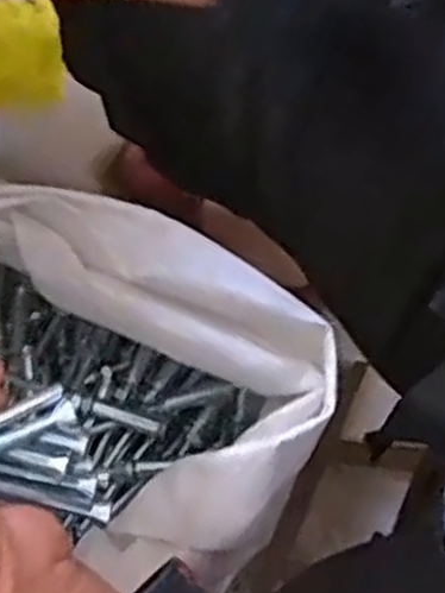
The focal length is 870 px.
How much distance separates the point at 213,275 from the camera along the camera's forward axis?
17.37 inches

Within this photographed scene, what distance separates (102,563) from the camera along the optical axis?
1.401 ft

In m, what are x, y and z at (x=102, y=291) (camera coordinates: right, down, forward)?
(-0.063, -0.002, 0.449)

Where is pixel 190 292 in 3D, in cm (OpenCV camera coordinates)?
(-1.7, -0.2, 44.5)

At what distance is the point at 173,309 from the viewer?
447 mm

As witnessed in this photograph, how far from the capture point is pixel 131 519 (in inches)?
16.93

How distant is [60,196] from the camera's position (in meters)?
0.44

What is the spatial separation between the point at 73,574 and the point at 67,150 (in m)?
0.57

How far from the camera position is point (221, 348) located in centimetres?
44.9

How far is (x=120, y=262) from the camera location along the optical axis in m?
0.45

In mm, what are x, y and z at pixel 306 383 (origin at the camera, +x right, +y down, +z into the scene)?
(42, 44, 452)

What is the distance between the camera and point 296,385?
1.485 ft

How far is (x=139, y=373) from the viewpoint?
1.795 ft
